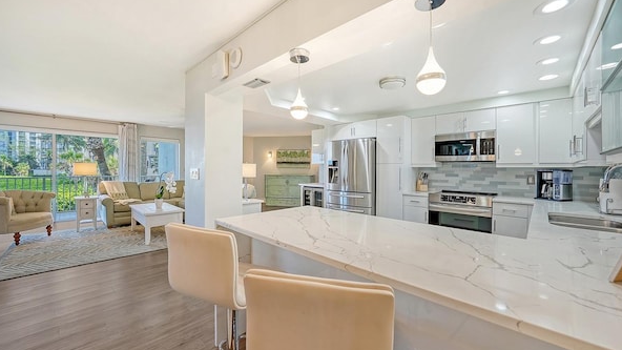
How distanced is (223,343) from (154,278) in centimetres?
160

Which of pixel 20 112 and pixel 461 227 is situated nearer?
pixel 461 227

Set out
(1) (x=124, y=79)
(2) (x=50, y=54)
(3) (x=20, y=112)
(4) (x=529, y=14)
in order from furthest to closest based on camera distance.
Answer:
(3) (x=20, y=112) > (1) (x=124, y=79) > (2) (x=50, y=54) > (4) (x=529, y=14)

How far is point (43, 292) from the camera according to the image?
8.35 feet

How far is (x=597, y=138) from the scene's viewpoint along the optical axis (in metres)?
2.11

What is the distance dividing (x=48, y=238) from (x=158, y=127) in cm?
367

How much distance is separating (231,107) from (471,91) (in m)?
2.90

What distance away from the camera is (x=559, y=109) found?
9.73ft

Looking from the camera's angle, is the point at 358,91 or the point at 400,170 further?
the point at 400,170

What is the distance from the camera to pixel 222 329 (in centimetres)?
183

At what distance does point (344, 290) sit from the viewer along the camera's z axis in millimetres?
639

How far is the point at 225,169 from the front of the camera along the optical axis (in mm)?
2719

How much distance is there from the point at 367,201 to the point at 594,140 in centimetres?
261

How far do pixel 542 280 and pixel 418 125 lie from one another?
3518mm

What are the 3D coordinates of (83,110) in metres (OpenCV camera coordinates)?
(-4.48, -1.26, 5.18)

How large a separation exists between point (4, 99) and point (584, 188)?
8348mm

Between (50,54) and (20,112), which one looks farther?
(20,112)

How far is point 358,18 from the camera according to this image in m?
1.30

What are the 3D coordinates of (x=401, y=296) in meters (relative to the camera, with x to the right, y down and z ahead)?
(0.38, 0.50, 1.07)

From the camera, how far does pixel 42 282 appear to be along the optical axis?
109 inches

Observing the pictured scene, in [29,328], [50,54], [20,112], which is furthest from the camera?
[20,112]

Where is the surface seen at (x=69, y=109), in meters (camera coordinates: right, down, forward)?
(-4.65, -1.26, 5.08)

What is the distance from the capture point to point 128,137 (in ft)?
21.5
